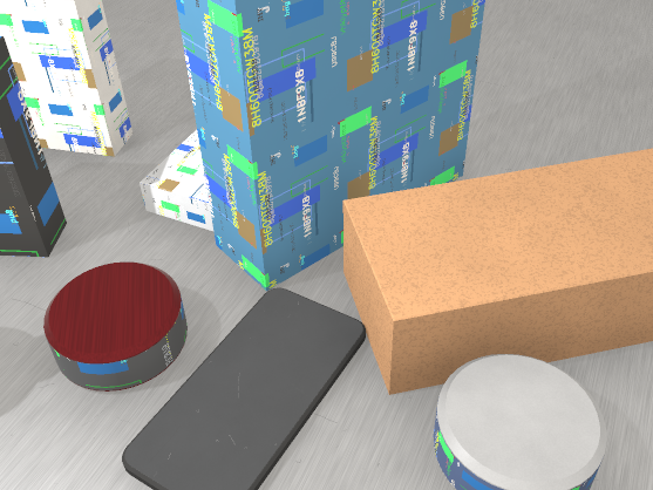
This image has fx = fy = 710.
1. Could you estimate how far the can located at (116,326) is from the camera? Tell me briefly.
Roughly 42.4 centimeters from the viewpoint.
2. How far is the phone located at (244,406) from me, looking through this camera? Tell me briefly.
That's 41.2 centimeters.
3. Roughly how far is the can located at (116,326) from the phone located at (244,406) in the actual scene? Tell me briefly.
About 9.1 centimeters, straight-line.
